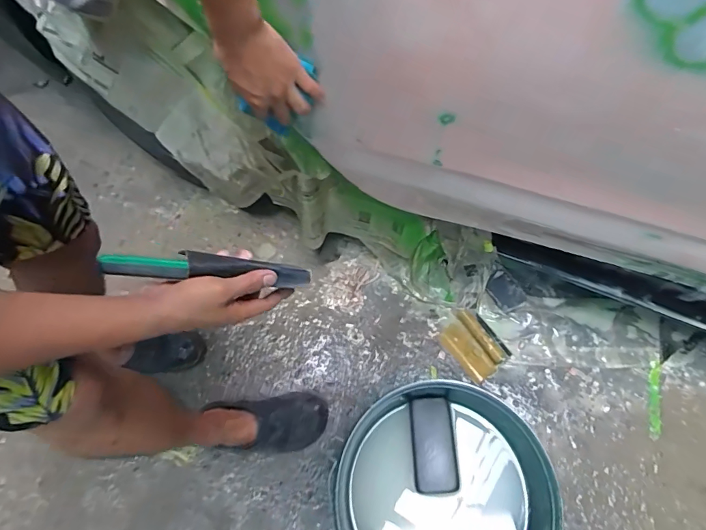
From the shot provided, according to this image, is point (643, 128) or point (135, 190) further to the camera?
point (135, 190)

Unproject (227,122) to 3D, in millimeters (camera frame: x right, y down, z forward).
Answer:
(-260, -294, 877)

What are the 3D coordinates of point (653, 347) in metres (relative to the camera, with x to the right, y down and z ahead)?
(0.680, 0.186, 0.962)

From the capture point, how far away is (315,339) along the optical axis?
1.01 m

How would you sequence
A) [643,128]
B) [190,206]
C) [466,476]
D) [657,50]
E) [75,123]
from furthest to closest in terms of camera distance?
[75,123], [190,206], [466,476], [643,128], [657,50]

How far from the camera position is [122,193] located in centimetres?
121.8

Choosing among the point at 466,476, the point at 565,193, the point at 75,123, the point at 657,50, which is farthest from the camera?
the point at 75,123

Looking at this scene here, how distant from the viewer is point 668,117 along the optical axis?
0.46 meters

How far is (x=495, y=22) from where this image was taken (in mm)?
455

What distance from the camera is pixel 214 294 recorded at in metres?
0.46

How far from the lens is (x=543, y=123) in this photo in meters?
0.53

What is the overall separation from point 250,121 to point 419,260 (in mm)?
482

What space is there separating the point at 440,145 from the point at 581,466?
724 millimetres

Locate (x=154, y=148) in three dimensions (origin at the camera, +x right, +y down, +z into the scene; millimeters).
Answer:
(-526, -308, 1126)

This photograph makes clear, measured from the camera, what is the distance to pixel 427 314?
1026mm

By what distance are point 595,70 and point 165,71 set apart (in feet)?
2.44

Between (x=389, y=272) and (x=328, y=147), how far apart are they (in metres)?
0.45

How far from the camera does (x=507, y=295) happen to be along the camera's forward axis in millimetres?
1016

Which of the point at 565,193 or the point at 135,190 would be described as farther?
the point at 135,190

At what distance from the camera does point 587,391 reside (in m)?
0.93

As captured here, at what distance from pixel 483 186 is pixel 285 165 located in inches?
16.14

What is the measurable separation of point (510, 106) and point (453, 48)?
0.10m
